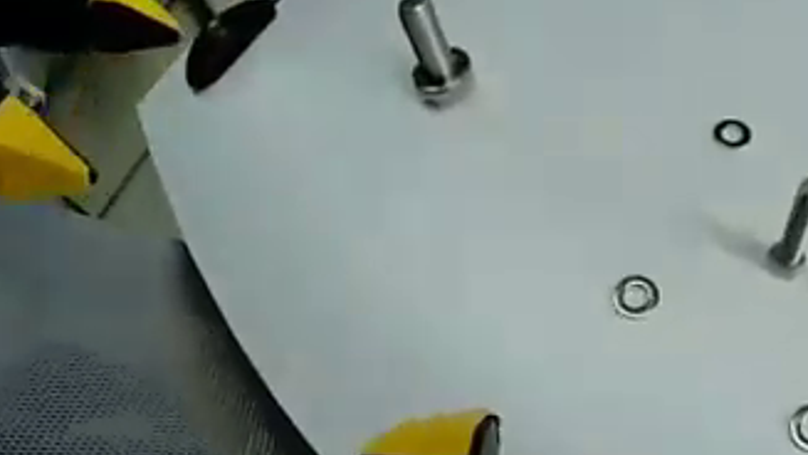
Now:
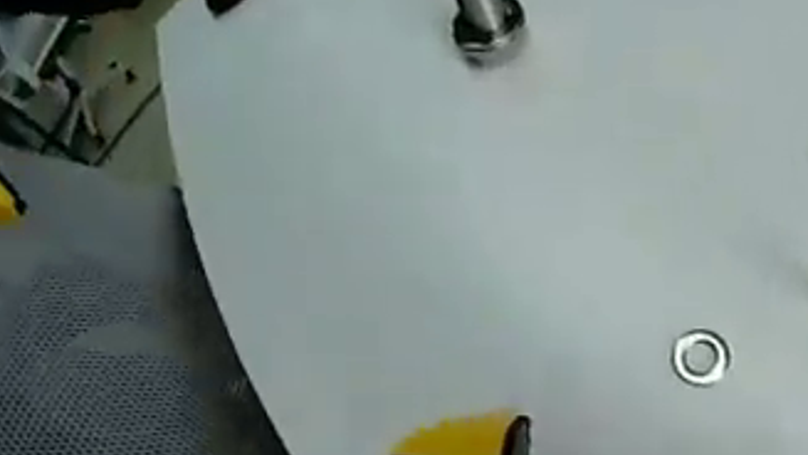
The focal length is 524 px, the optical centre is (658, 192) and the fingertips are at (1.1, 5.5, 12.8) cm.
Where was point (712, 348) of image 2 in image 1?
[643, 289]
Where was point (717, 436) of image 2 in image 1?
[653, 358]
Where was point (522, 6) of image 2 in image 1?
[468, 54]
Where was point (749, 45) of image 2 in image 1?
[657, 61]
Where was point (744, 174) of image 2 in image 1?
[658, 158]
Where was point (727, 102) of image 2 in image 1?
[641, 106]
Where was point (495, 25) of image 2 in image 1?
[447, 72]
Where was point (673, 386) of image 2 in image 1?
[614, 322]
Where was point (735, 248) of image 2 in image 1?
[654, 213]
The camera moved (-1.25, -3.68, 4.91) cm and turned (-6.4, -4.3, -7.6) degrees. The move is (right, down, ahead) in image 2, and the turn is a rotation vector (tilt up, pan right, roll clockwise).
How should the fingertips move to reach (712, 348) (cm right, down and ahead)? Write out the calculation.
In image 1: (643, 289)
Lens distortion: small
Without the rotation = (643, 289) rotated by (6.4, 4.3, 7.6) degrees = (674, 229)
Parallax in y = 229 - 348 = -119 px
Pixels from centre = 229 - 192 = 37 px
Depth = (focal length * move down - pixels from centre * move ahead) / parallax = (524 * (-3.68) - 37 * 4.91) / (-119) = (-1928.32 - 181.67) / (-119) = -2109.99 / (-119) = 17.7 cm
Right of the camera ~ 1.9 cm
Down from the camera ~ 5.5 cm
Offset = (right, down, depth) - fingertips = (1.9, 5.5, 17.7) - (1.1, 5.5, 12.8) = (0.8, 0.0, 4.9) cm
Between the fingers? no
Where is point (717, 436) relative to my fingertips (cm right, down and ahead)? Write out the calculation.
In image 1: (653, 358)
Lens distortion: too large to triangulate
Depth by eye ~ 16.0 cm
Right of the camera ~ 2.0 cm
Down from the camera ~ 8.1 cm
Offset = (right, down, depth) - fingertips = (2.0, 8.1, 16.0) - (1.1, 5.5, 12.8) = (0.9, 2.6, 3.2) cm
Between the fingers? no
